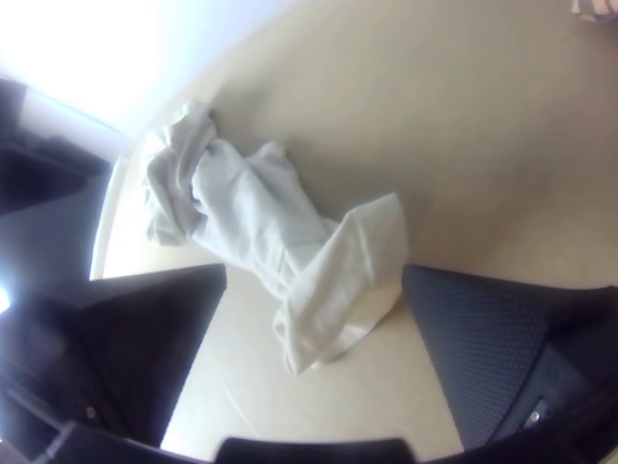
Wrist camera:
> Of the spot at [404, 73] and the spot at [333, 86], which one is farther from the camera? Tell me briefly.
Farther: the spot at [333, 86]
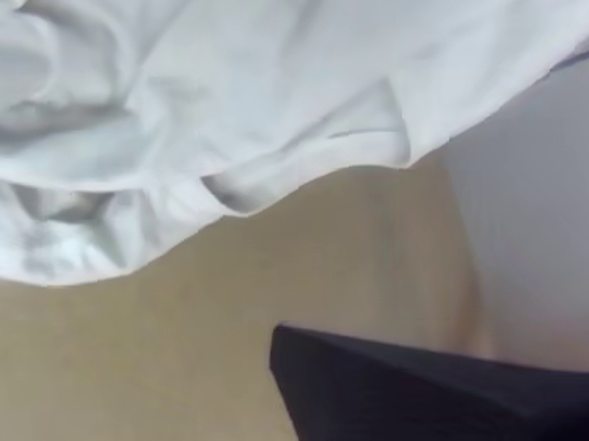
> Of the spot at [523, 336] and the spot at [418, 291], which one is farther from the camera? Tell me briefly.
Farther: the spot at [523, 336]
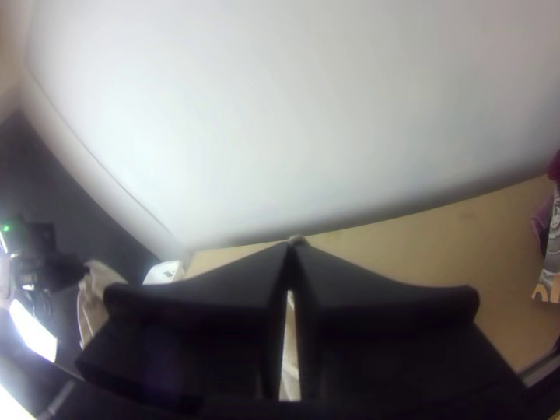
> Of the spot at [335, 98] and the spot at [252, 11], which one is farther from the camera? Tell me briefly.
Farther: the spot at [335, 98]
